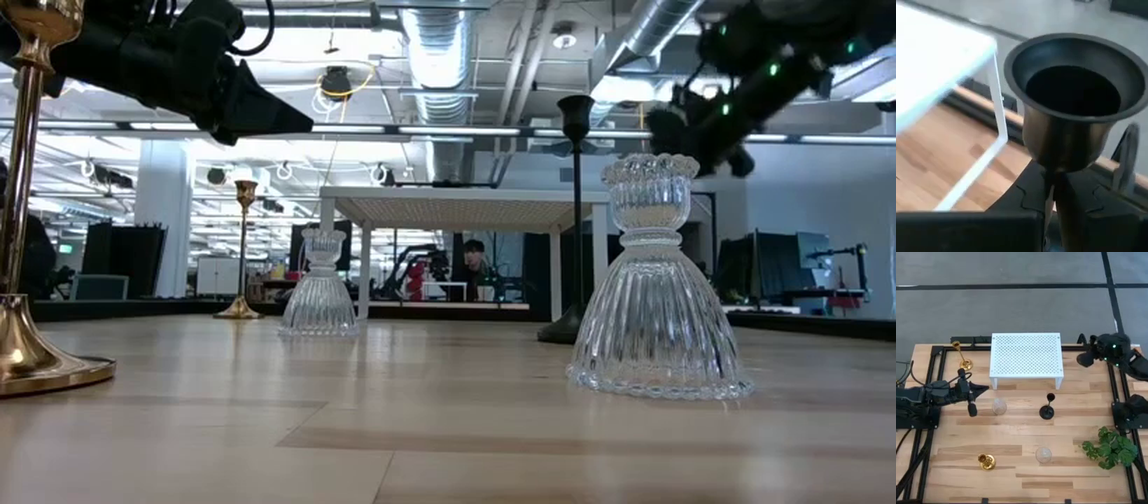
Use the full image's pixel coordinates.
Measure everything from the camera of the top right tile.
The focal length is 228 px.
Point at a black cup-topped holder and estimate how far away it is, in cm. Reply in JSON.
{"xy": [1076, 94], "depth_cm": 9.4}
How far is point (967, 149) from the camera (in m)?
0.313
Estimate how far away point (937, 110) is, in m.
0.358
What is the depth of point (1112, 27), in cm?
206.6
